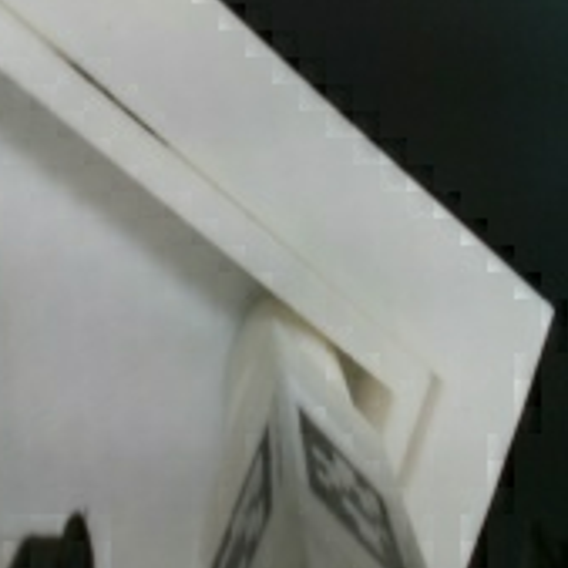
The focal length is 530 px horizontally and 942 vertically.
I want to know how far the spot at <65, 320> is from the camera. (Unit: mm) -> 146 mm
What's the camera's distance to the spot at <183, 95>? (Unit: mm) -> 114 mm
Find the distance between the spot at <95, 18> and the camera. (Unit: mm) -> 111 mm
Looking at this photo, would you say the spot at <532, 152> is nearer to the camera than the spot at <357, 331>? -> No
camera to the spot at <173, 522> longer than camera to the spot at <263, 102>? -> Yes
